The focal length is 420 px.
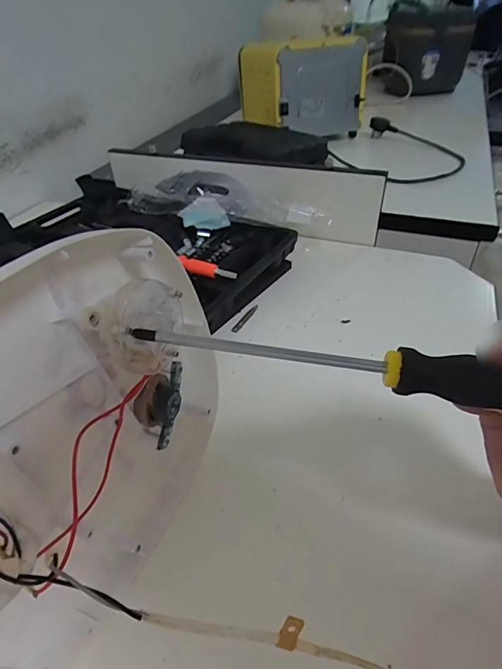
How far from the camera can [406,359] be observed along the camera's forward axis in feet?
0.622

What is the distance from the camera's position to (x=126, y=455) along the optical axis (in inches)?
10.74

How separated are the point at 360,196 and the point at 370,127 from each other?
0.403m

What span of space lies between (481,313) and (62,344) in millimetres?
459

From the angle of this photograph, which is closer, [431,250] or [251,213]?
[251,213]

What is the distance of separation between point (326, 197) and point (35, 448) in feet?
1.606

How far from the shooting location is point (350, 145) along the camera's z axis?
88.3 centimetres

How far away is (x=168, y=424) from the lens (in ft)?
0.894

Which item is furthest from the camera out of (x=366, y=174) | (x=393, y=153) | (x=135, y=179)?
(x=393, y=153)

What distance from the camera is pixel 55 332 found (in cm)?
21.1

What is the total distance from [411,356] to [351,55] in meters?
0.785

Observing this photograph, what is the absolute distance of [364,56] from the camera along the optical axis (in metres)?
0.792

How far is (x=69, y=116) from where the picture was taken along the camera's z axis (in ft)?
2.404

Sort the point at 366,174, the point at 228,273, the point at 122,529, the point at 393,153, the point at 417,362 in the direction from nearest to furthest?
the point at 417,362
the point at 122,529
the point at 228,273
the point at 366,174
the point at 393,153

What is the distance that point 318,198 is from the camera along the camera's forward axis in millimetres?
581

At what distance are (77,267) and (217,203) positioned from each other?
34.7cm

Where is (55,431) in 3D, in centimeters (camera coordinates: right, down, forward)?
(-10.3, 5.1, 21.9)

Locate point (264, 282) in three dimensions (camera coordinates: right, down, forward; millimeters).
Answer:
(15, -59, 470)

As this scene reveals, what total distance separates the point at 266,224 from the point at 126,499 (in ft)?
1.184

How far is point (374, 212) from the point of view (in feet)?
1.911

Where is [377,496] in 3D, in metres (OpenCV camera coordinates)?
(0.088, 0.113, 0.290)

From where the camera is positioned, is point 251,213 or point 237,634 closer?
point 237,634

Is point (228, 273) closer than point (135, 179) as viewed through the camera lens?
Yes
